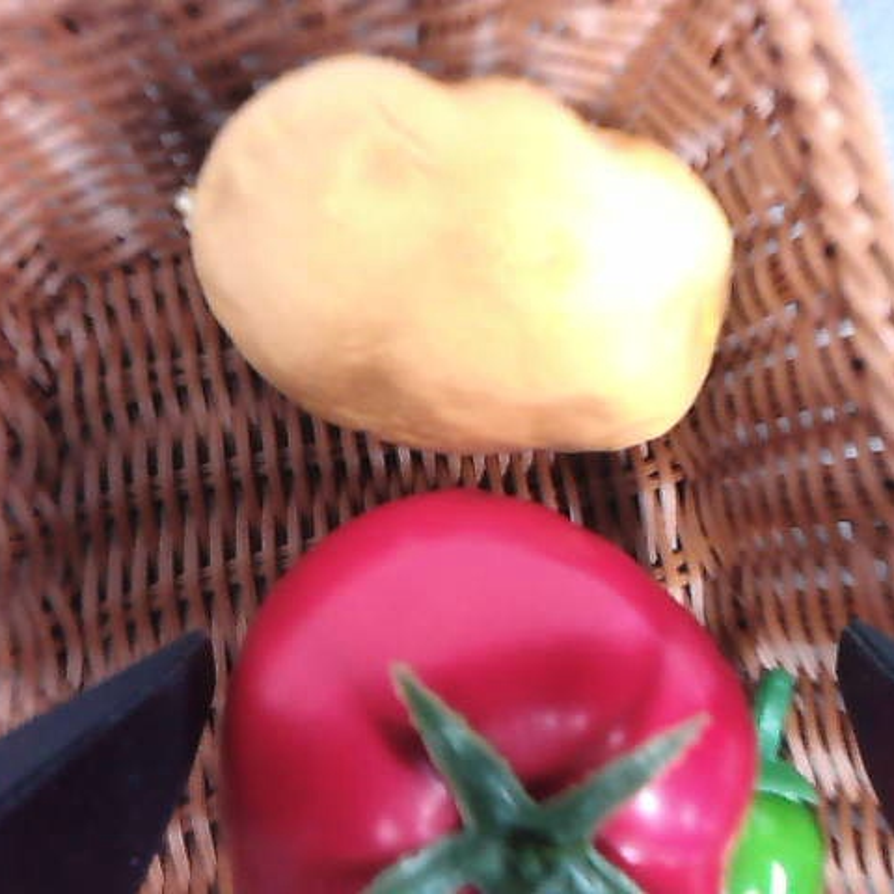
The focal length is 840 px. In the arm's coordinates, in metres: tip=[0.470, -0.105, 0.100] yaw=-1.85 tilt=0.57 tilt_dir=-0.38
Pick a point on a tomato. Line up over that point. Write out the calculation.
Tomato: pixel (488, 699)
Where the gripper would land: (536, 651)
Error right in the picture ≈ -0.007 m
Error up in the picture ≈ -0.005 m
Picture right, in the arm's axes = (cos(yaw), sin(yaw)) = (cos(-1.85), sin(-1.85)) = (-0.276, -0.961)
Picture up, in the arm's axes = (-sin(yaw), cos(yaw)) = (0.961, -0.276)
Move = error right · picture right + error up · picture up = -0.007 · (-0.276, -0.961) + (-0.005) · (0.961, -0.276) = (-0.003, 0.008) m
Target = tip + move = (0.470, -0.105) + (-0.003, 0.008) = (0.467, -0.097) m
Distance to move = √((-0.003)² + 0.008²) = 0.009 m
Already lined up (within 0.02 m)? 0.009 < 0.02, so yes
